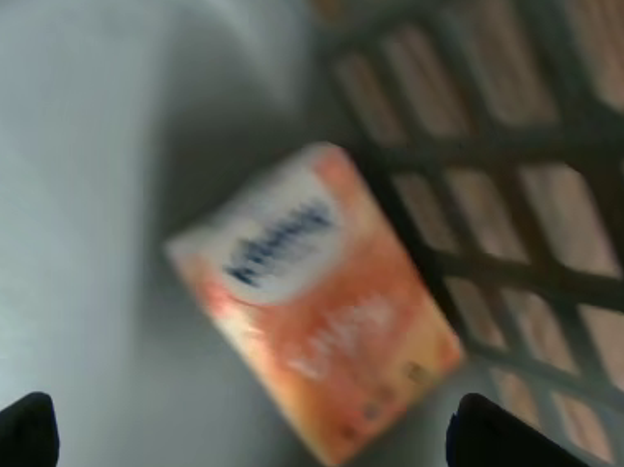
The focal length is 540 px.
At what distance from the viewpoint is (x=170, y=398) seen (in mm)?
153

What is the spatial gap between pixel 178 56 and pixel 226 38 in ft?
0.046

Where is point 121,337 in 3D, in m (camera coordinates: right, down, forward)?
(-0.054, 0.030, 0.147)

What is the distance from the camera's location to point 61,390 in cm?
14.4

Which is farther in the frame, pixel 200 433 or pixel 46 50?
pixel 200 433

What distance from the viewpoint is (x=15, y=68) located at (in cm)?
13.0

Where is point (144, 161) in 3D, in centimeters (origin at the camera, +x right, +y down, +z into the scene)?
(-4.7, -2.0, 14.4)

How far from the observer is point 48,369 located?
0.466ft

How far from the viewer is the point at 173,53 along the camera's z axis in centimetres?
14.2

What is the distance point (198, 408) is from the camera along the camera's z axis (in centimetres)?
15.6

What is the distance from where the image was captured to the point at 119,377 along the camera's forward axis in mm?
148

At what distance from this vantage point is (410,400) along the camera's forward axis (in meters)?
0.159

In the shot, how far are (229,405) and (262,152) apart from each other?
7.6cm

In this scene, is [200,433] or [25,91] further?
[200,433]

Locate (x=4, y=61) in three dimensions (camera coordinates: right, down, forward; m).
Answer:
(-0.079, -0.044, 0.129)

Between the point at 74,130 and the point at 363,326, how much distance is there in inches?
3.73

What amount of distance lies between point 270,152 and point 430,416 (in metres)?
0.099

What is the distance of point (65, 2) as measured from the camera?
13.1 cm

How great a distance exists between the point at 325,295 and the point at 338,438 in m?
0.042

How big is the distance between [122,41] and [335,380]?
0.358 feet
